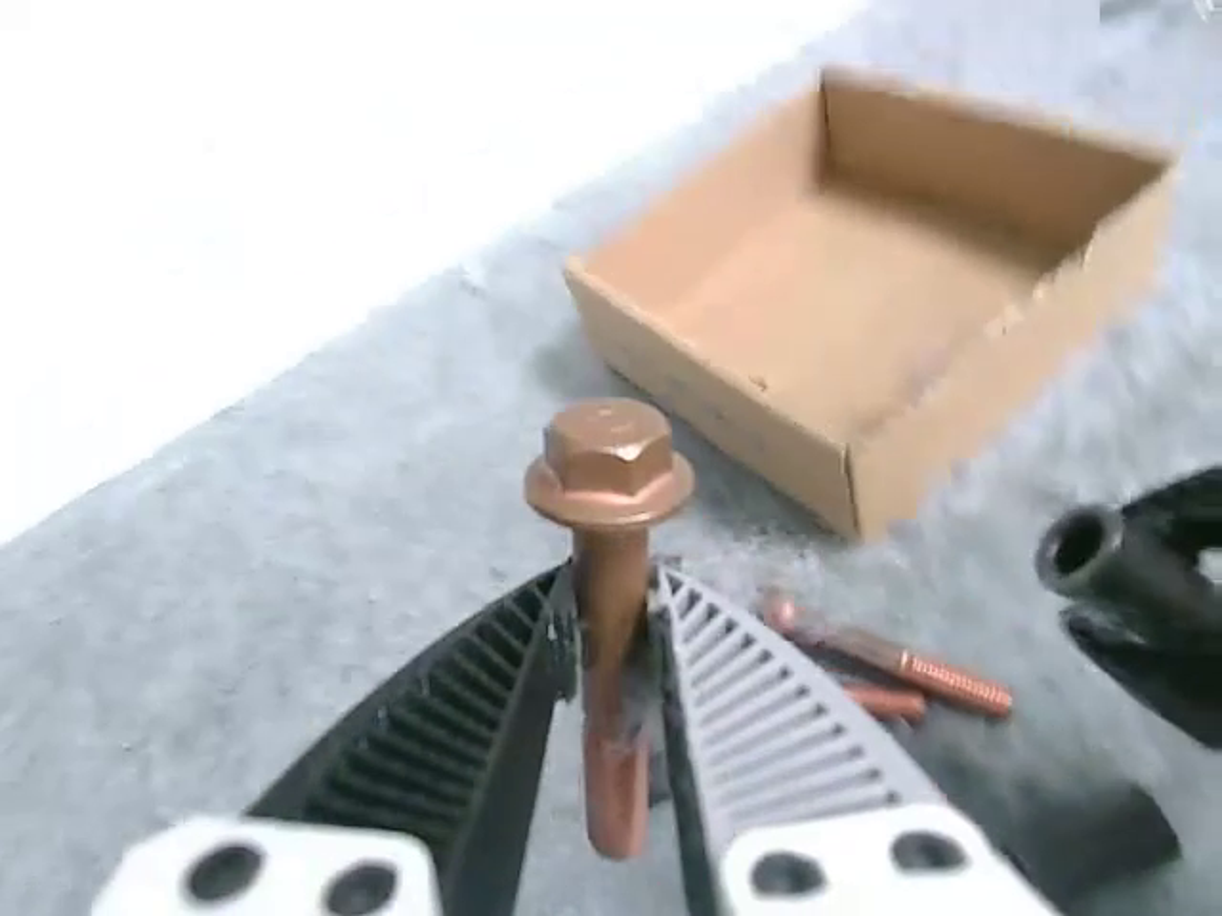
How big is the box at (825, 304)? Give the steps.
Real span: about 16.8 cm
Opposite edges: (699, 428), (1021, 115)
Span in the image = sqrt((1021 - 699)^2 + (428 - 115)^2) = 449 px
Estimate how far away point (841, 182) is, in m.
0.404
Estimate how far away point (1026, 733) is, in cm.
23.0
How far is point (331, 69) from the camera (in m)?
0.392
